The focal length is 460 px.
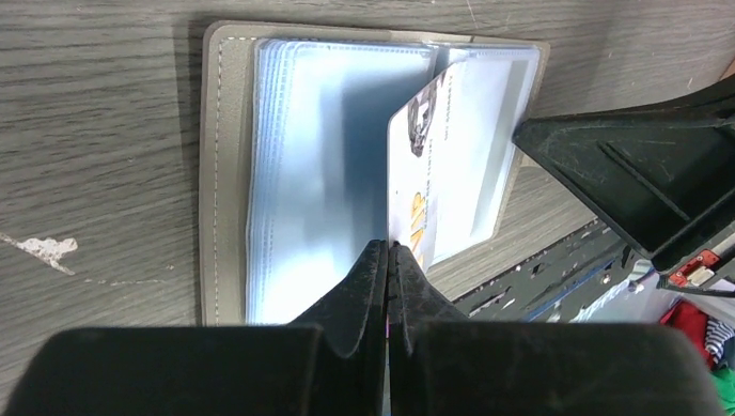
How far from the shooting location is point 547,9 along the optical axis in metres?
0.195

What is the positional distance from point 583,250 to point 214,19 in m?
0.332

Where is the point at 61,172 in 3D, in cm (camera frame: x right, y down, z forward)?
(-7.1, -0.8, 11.0)

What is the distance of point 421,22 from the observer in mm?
155

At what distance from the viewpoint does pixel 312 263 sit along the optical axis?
0.551 feet

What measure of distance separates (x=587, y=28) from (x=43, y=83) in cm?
22.5

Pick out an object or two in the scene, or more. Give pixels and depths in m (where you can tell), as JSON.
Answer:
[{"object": "card holder", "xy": [220, 148], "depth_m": 0.130}, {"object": "pale blue clear sleeves", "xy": [303, 180]}]

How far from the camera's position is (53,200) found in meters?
0.111

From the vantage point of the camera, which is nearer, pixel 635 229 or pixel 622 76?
pixel 635 229

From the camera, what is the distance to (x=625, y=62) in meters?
0.264

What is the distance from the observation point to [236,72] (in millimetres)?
122

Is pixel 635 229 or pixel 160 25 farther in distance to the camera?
pixel 635 229

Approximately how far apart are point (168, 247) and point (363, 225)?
0.068 metres

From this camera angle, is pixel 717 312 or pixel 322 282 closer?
pixel 322 282

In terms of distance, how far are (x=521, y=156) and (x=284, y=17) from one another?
14.1cm

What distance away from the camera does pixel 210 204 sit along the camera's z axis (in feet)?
0.448

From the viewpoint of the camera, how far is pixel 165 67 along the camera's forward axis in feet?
0.370

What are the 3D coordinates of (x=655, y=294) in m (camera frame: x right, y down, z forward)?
(0.383, 0.115, 0.593)
